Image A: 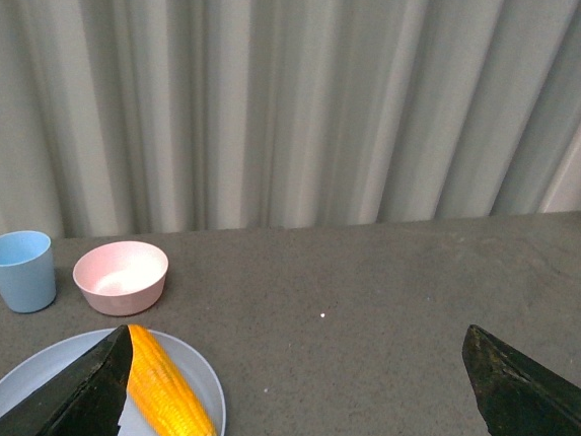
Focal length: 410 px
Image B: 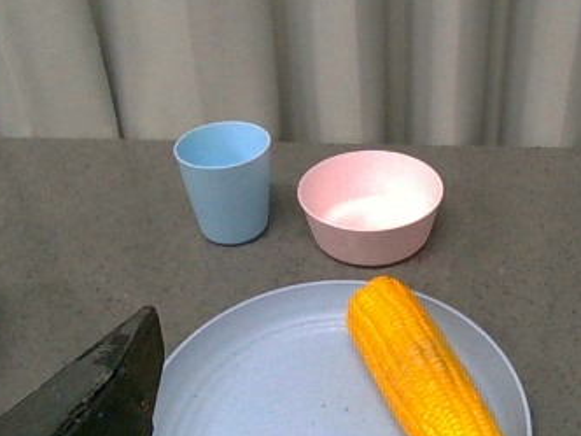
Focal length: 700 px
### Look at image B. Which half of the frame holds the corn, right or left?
Right

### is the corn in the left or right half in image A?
Left

